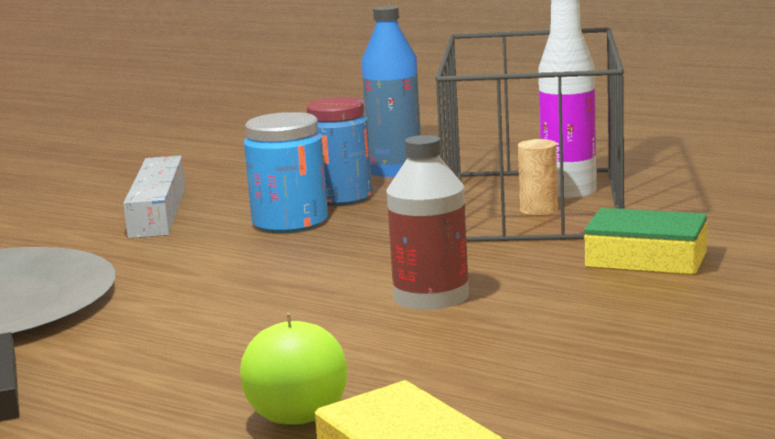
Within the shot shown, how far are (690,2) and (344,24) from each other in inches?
28.04

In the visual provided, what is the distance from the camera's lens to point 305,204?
4.406 feet

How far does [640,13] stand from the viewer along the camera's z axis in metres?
2.56

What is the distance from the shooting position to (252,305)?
115.7 centimetres

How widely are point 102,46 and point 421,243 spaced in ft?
5.39

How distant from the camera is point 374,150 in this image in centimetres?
153.4

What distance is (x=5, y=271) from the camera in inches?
50.11

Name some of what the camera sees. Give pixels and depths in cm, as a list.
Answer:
- cylinder (537, 176): 134.5 cm

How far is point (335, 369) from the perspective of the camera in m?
0.90

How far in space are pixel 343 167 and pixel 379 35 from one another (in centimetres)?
18.3

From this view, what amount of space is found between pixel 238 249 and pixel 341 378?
1.399ft

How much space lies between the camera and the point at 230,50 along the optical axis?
2444 mm

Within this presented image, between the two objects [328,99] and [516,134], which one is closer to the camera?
[328,99]

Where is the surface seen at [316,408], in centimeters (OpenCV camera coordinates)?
(-4.9, 13.1, 90.0)

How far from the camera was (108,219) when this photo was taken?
4.719 feet

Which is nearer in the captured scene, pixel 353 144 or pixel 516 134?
pixel 353 144

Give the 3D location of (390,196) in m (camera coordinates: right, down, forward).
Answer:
(0.003, -0.020, 1.110)

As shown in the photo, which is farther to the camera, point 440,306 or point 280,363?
point 440,306
